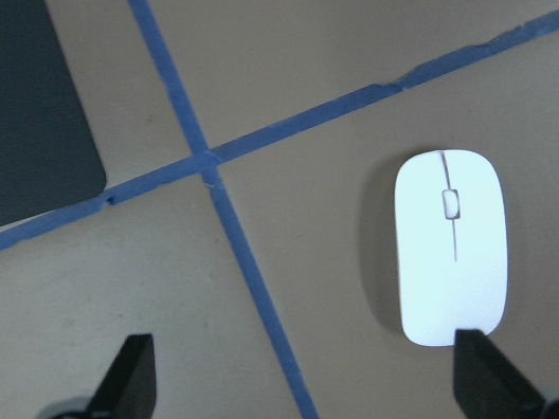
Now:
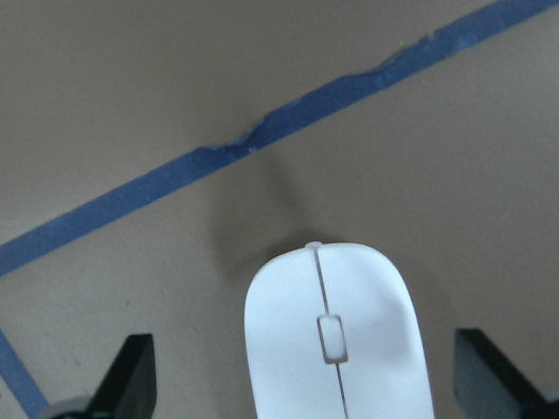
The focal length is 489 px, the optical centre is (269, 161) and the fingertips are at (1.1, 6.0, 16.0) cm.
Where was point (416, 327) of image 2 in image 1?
[502, 203]
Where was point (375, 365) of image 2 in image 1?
[476, 222]
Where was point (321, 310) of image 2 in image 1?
[445, 186]
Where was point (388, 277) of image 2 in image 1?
[487, 170]
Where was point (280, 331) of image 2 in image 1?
[418, 197]
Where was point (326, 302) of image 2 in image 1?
[449, 181]
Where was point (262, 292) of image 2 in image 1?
[407, 173]
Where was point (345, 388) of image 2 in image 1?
[457, 235]
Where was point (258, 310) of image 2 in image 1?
[404, 184]
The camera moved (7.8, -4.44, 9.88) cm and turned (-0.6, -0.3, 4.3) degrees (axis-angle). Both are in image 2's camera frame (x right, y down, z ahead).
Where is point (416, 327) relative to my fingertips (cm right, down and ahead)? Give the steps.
Same point in image 1: (502, 203)
Lens distortion: small
Without the rotation = (502, 203) rotated by (0.6, 0.3, -4.3) degrees = (507, 180)
Disparity in y = 180 - 327 = -147 px
Pixels from centre = 180 - 161 = 19 px
Depth = (focal length * move down - pixels from centre * move ahead) / disparity = (489 * (-4.44) - 19 * 9.88) / (-147) = (-2171.16 - 187.72) / (-147) = -2358.88 / (-147) = 16.0 cm
Right of the camera = (x - centre x) * depth / focal length = (416 - 269) * 16.0 / 489 = 4.8 cm
Down from the camera = (y - centre y) * depth / focal length = (327 - 161) * 16.0 / 489 = 5.4 cm
From the fingertips = (right, down, depth) - fingertips = (4.8, 5.4, 16.0) - (1.1, 6.0, 16.0) = (3.7, -0.6, 0.0) cm
Between the fingers? maybe
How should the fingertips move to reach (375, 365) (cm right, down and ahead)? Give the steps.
Same point in image 1: (476, 222)
Lens distortion: small
Without the rotation = (476, 222) rotated by (0.6, 0.3, -4.3) degrees = (483, 201)
Disparity in y = 201 - 365 = -164 px
Pixels from centre = 201 - 161 = 40 px
Depth = (focal length * move down - pixels from centre * move ahead) / disparity = (489 * (-4.44) - 40 * 9.88) / (-164) = (-2171.16 - 395.2) / (-164) = -2566.36 / (-164) = 15.6 cm
Right of the camera = (x - centre x) * depth / focal length = (375 - 269) * 15.6 / 489 = 3.4 cm
Down from the camera = (y - centre y) * depth / focal length = (365 - 161) * 15.6 / 489 = 6.5 cm
From the fingertips = (right, down, depth) - fingertips = (3.4, 6.5, 15.6) - (1.1, 6.0, 16.0) = (2.3, 0.5, -0.4) cm
Between the fingers? maybe
